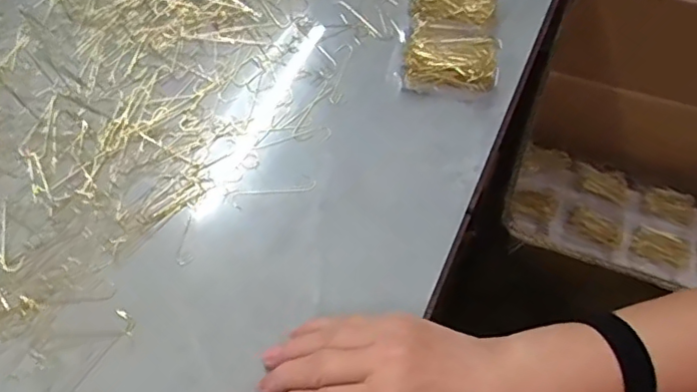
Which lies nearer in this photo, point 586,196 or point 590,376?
point 590,376

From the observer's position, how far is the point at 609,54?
0.694 meters

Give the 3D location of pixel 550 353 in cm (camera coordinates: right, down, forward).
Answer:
(11.7, 9.1, 33.6)

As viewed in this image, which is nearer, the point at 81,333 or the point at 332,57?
the point at 81,333

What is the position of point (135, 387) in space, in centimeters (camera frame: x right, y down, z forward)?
(-13.3, 11.9, 35.8)

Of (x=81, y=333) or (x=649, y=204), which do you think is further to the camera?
(x=649, y=204)

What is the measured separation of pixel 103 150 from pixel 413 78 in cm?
24.8

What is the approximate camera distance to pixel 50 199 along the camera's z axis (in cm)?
41.7

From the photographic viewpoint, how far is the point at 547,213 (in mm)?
815

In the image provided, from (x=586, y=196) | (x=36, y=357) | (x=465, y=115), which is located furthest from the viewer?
(x=586, y=196)

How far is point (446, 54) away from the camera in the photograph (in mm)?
457

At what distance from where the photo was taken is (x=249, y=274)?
15.33 inches

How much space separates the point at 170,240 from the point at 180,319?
5.7 cm

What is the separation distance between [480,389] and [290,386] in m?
0.107

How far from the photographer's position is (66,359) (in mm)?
366

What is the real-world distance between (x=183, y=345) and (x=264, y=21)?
28.3 cm

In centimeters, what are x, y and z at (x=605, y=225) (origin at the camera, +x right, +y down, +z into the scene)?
(35.8, 4.0, 80.6)

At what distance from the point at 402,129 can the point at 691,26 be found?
1.293 ft

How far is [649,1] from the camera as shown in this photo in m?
0.601

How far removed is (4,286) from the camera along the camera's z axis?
387 millimetres

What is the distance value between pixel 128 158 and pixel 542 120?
24.21 inches

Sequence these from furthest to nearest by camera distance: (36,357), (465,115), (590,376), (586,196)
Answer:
1. (586,196)
2. (465,115)
3. (36,357)
4. (590,376)

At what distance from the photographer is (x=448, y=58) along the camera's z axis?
45.5 centimetres
